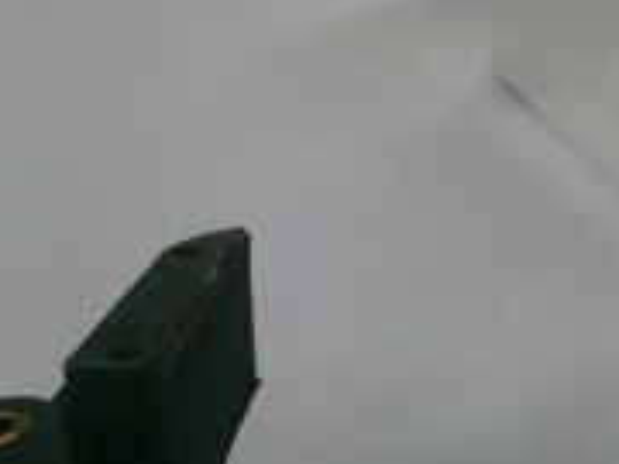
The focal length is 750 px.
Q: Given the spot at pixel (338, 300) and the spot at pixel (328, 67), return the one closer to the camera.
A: spot at pixel (338, 300)
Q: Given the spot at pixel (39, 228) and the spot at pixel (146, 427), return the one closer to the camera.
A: spot at pixel (146, 427)
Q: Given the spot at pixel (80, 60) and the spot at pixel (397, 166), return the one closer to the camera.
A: spot at pixel (397, 166)
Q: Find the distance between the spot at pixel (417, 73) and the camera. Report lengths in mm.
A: 253
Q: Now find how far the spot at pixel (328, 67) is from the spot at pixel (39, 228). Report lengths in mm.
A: 107
